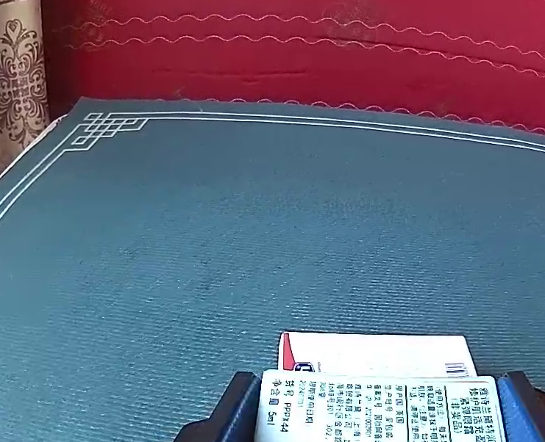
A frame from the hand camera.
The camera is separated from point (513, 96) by 19.2 inches.
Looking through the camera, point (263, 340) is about 7.7 inches away.
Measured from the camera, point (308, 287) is 8.9 inches away.
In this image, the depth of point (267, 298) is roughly 8.6 inches.
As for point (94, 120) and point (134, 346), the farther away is point (94, 120).
